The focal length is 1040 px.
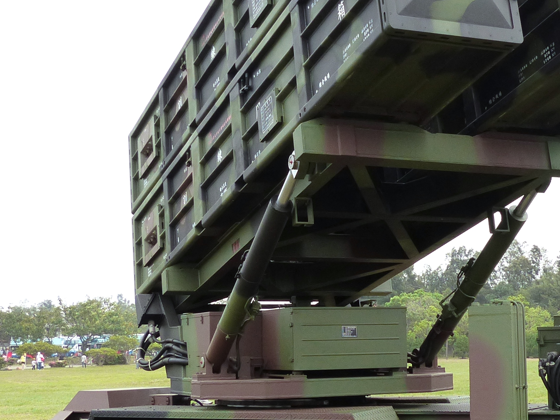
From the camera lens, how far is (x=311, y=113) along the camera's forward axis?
568 cm

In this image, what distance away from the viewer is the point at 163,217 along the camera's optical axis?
8.57 metres

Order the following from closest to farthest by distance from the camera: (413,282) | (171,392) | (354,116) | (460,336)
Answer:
(354,116) < (171,392) < (460,336) < (413,282)

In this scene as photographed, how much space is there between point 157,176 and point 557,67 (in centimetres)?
420

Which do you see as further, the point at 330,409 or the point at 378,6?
the point at 330,409

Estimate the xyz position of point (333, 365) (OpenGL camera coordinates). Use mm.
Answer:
(369, -1057, -7077)

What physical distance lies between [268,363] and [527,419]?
248cm

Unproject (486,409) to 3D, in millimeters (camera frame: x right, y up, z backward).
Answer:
(1019, -987, -5087)

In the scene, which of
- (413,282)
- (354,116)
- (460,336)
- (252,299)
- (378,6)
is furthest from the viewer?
(413,282)

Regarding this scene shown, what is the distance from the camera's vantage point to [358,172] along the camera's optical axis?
20.6ft

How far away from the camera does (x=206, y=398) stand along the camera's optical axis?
7.11 metres

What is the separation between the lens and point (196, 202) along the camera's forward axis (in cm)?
766

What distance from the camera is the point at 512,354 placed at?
5.06m

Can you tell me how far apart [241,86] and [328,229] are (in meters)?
1.26

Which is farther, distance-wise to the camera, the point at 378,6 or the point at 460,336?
the point at 460,336

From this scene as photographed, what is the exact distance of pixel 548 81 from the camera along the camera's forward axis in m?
5.61

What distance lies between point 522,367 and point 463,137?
154 cm

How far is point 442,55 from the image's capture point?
518 centimetres

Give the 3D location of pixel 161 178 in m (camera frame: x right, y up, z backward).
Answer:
(-0.97, 0.26, -8.64)

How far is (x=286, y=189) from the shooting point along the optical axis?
20.0 ft

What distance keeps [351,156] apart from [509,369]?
4.77 feet

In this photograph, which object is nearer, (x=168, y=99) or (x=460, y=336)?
(x=168, y=99)

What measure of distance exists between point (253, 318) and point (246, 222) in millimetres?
683
